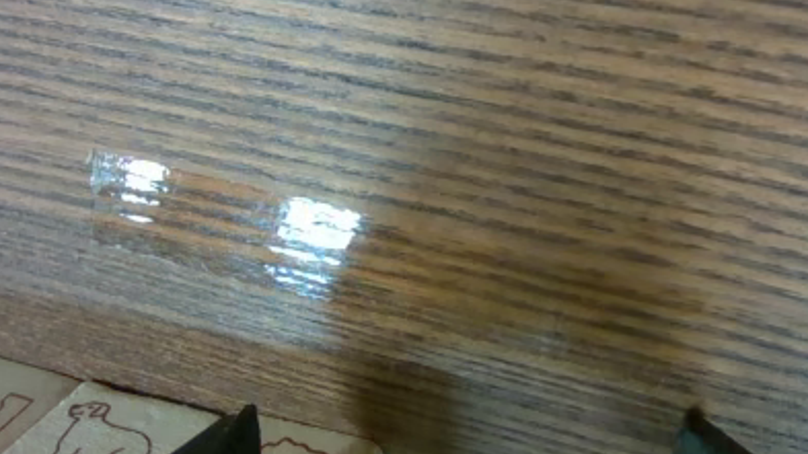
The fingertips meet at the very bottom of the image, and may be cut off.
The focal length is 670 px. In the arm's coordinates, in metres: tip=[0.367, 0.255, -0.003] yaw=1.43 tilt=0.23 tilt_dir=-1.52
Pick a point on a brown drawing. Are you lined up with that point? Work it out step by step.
Brown drawing: pixel (105, 444)
Spot straight below the gripper: (479, 403)
Gap right in the image ≈ -0.062 m
Gap up in the image ≈ -0.013 m
Image right, in the arm's axes = (cos(yaw), sin(yaw)) = (cos(1.43), sin(1.43)) = (0.140, 0.990)
Image up, in the arm's axes = (-sin(yaw), cos(yaw)) = (-0.990, 0.140)
Move = gap right × image right + gap up × image up = -0.062 × (0.140, 0.990) + (-0.013) × (-0.990, 0.140) = (0.004, -0.063) m
Goal = tip + move = (0.367, 0.255) + (0.004, -0.063) = (0.371, 0.192) m
Distance to move = √(0.004² + (-0.063)²) = 0.063 m
Lined up (within 0.02 m)? 0.063 ≥ 0.02, so no
